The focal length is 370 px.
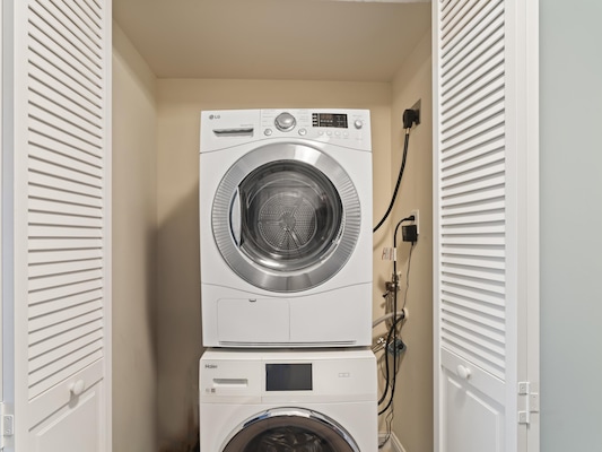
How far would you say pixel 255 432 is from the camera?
4.57 ft

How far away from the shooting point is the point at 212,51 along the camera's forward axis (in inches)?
76.0

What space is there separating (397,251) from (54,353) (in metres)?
1.70

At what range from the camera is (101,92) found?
1274mm

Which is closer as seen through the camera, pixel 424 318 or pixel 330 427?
pixel 330 427

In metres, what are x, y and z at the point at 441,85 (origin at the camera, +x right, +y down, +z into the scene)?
(0.53, -0.53, 1.41)

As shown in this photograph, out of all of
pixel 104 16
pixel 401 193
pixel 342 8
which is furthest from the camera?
pixel 401 193

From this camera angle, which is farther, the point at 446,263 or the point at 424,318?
the point at 424,318

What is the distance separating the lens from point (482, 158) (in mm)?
1122

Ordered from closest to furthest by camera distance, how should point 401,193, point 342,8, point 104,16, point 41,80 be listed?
1. point 41,80
2. point 104,16
3. point 342,8
4. point 401,193

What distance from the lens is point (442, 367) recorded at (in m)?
1.39

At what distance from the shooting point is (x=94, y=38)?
1.24 m

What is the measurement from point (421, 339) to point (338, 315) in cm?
61

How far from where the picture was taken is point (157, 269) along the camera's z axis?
2204 millimetres

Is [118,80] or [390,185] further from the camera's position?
[390,185]

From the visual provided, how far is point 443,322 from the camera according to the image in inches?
54.1

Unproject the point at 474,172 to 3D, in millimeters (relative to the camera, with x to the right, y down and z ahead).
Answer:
(540, -167, 1166)

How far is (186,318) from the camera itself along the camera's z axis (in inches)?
87.7

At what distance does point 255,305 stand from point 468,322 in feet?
2.51

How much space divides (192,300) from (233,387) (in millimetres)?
942

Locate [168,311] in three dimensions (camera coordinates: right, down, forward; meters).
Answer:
(-0.82, 0.53, 2.22)

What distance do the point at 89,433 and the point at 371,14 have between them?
77.9 inches

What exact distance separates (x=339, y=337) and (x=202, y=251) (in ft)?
2.13
